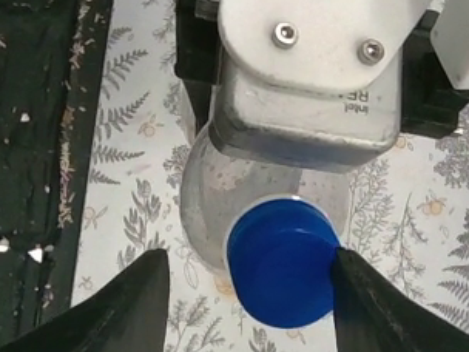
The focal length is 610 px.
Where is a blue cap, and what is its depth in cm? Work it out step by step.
Location: (284, 244)
Edges: (283, 199), (283, 328)
Apparent size = 328 - 199 = 129 px
True size: about 3.3 cm
Distance = focal length * true size / apparent size = 610 * 3.3 / 129 = 15.6 cm
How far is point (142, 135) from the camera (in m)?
0.439
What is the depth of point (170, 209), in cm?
44.6
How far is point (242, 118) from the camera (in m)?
0.132
